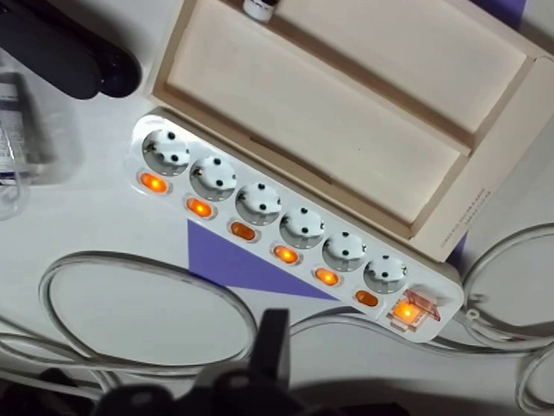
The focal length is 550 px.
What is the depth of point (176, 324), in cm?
57.7
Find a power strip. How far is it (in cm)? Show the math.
Position in the image: (265, 216)
Endpoints: (131, 141), (453, 316)
Apparent span = sqrt((453 - 131)^2 + (316 - 141)^2) = 366 px
Real span: about 31.3 cm
Distance = focal length * real span / apparent span = 550 * 31.3 / 366 = 47.0 cm
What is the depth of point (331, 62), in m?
0.431
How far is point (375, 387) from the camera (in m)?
0.596
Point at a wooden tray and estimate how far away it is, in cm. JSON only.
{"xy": [385, 96], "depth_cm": 43.3}
